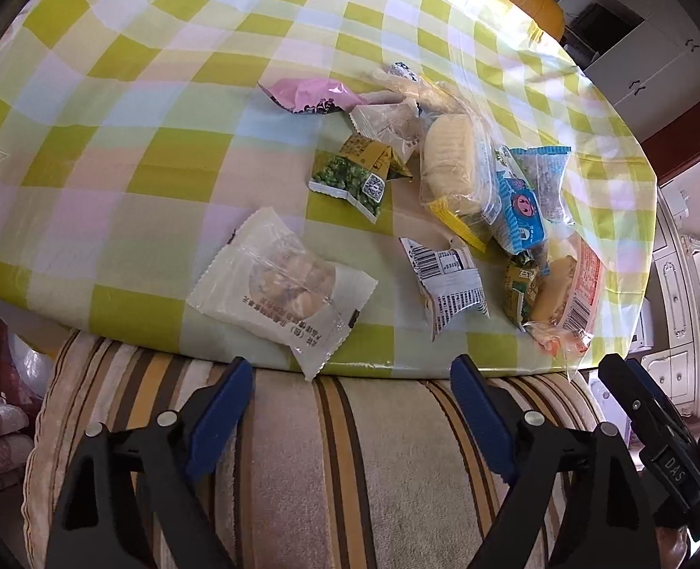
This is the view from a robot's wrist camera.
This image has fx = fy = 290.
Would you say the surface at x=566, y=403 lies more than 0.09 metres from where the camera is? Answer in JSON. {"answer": true}
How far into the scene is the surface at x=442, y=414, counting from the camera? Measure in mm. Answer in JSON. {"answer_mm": 131}
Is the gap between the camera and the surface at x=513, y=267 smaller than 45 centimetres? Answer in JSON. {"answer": true}
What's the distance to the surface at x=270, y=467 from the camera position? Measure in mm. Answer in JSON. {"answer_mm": 87}
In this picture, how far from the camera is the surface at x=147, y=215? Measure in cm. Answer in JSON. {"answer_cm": 12.6}
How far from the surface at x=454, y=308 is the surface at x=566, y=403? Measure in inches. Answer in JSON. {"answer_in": 5.5}
